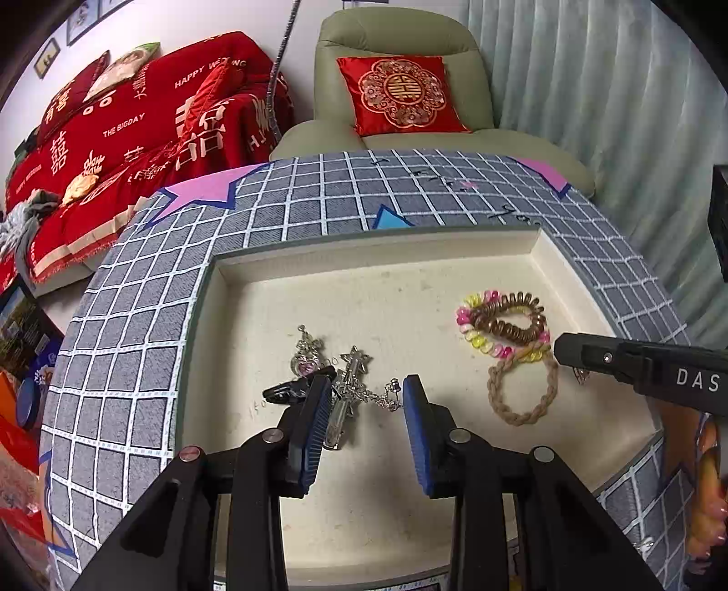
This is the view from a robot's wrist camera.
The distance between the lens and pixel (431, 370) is 16.7 centimetres.
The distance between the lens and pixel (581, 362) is 11.9 centimetres.
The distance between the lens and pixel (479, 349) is 17.6 centimetres.
